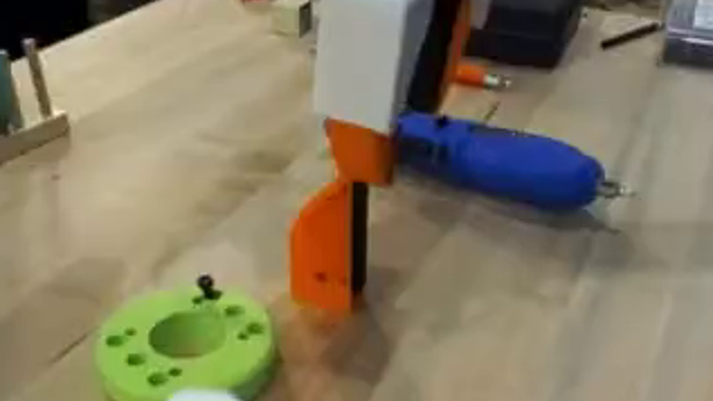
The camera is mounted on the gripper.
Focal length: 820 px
How far are the point at 698,25 and the small black screw at 205,291 from each other? Measure in centimeters.
60.6 centimeters
Could you estimate how far the small black screw at 205,291 is from the camera? Measure in centimeters.
43.4 centimeters
In this photo, does the point at 513,282 lie less than 20 centimeters from the point the shot was taken from? (Y/N)
N
Estimate the camera's range to the point at 235,284. Measure in centimeters.
47.8 centimeters
what is distance between the point at 651,352 and the point at 565,388
Measure in centimeters.
6.0 centimeters
Determine whether the point at 565,388 is located at a distance greater than 58 centimeters from the camera. (Y/N)
N
Estimate how far the point at 235,284 lies from the point at 133,125 in the physical scene. Measure in centimeters.
23.8 centimeters
